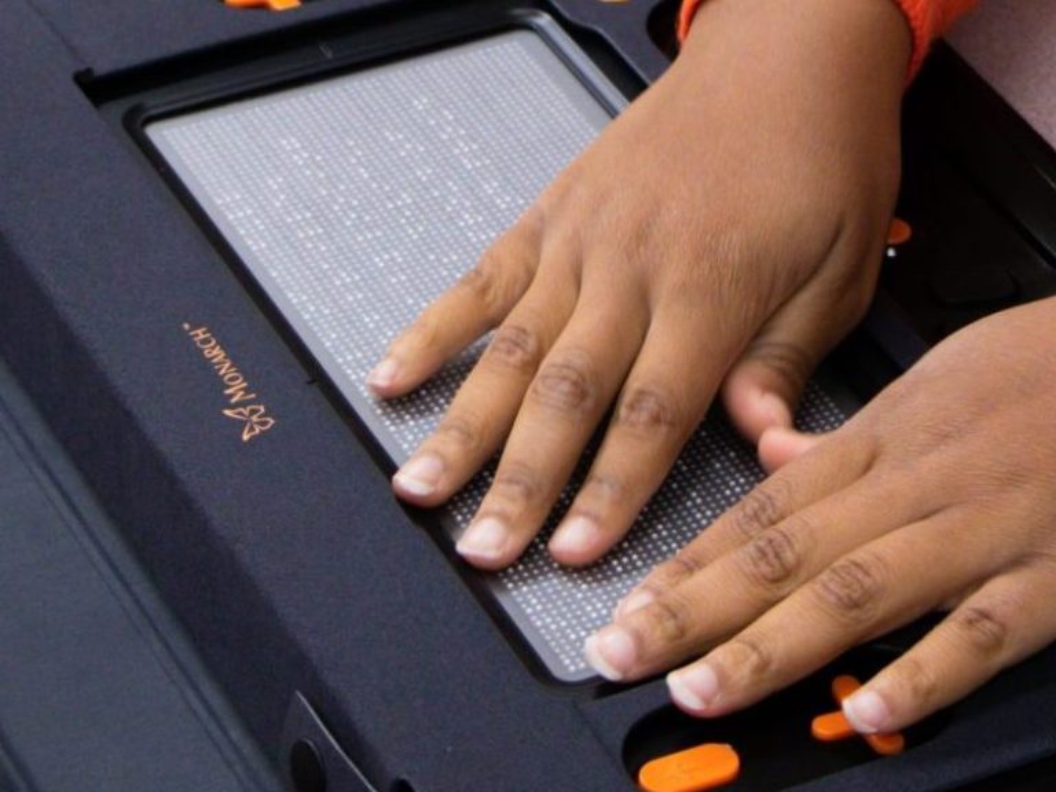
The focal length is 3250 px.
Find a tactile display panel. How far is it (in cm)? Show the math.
Location: (411, 234)
Opposite edges: (315, 81), (642, 572)
Span in the image = √((642 - 315)² + (572 - 81)²) = 590 px
True span ≈ 15.5 cm
Depth = focal length · true span / span in the image = 3250 · 15.5 / 590 = 85.4 cm
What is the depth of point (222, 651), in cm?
78.0
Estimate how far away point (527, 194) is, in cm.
86.5
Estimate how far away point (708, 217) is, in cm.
83.0
